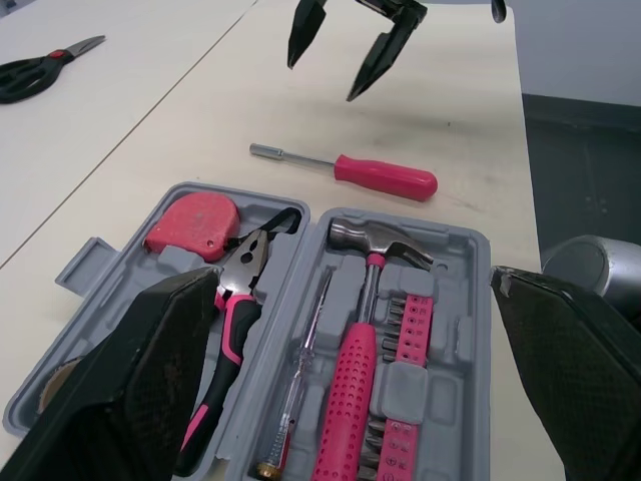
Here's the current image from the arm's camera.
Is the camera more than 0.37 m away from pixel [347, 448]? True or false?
false
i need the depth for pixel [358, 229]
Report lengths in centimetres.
approximately 28.0 cm
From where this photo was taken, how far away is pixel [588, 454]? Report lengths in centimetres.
approximately 6.6 cm
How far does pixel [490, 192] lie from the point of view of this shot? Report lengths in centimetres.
approximately 31.9 cm
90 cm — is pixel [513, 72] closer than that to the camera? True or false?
true
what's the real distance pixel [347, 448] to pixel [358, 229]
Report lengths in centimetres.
approximately 14.1 cm
